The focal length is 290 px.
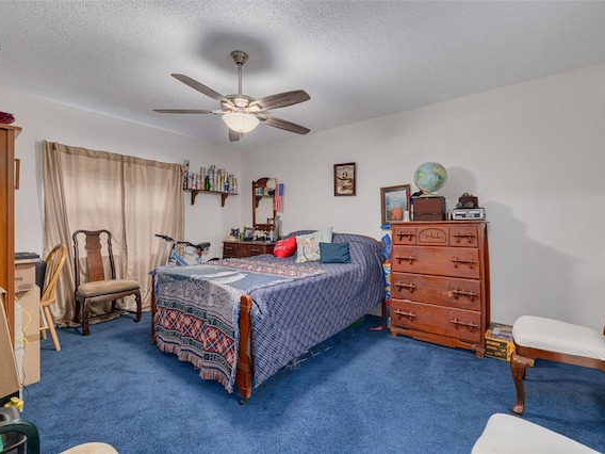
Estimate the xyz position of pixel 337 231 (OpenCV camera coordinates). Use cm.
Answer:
(50, 7, 411)

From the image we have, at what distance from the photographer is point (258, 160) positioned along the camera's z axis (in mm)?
5102

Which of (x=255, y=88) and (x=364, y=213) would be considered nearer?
(x=255, y=88)

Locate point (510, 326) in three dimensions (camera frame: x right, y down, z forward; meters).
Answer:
(2.01, 0.96, 2.72)

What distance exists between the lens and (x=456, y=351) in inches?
102

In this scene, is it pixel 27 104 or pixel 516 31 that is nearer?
pixel 516 31

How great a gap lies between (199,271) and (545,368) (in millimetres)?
2978

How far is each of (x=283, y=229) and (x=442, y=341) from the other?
2818mm

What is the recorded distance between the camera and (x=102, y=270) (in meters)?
3.72

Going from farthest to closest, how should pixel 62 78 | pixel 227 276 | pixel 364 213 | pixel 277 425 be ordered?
pixel 364 213, pixel 62 78, pixel 227 276, pixel 277 425

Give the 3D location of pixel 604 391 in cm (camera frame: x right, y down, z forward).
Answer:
(207, 113, 189)

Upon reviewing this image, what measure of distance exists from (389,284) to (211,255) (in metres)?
3.08

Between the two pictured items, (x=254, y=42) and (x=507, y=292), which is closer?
(x=254, y=42)

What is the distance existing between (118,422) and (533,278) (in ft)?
11.4

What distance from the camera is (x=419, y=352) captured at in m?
2.60

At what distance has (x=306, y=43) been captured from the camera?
7.25 feet

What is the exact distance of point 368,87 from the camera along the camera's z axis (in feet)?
9.56

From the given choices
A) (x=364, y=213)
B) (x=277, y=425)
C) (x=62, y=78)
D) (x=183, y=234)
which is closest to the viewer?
(x=277, y=425)

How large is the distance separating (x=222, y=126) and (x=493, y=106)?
129 inches

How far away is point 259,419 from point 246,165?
425 cm

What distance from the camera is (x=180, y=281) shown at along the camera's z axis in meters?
2.44

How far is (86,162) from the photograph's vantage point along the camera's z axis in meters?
3.65

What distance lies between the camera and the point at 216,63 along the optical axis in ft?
8.23
